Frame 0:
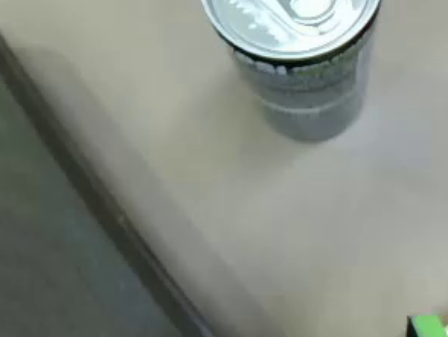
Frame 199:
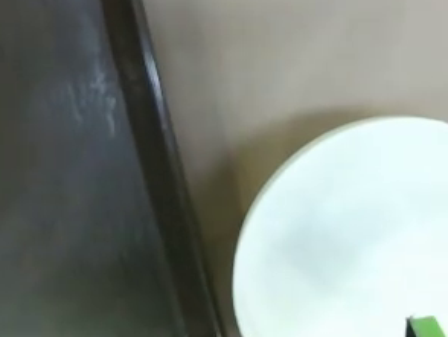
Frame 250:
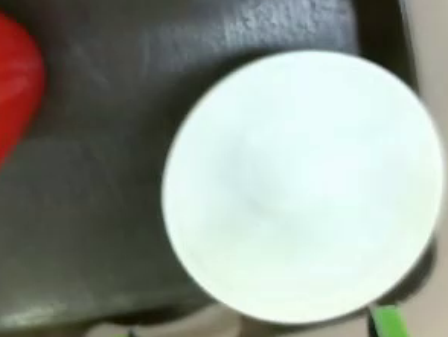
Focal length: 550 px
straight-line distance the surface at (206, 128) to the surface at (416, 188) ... 3.4 inches.
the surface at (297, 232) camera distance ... 8.8 inches.
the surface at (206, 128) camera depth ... 8.0 inches.
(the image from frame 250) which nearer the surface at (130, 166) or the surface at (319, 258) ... The surface at (319, 258).
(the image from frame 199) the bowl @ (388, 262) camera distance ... 7.3 inches.
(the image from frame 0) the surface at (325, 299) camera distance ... 9.3 inches.
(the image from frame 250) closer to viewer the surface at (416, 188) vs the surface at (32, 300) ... The surface at (416, 188).
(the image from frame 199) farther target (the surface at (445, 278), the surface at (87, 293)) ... The surface at (87, 293).
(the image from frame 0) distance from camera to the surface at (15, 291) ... 10.1 inches.
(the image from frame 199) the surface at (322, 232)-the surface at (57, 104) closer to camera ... The surface at (322, 232).
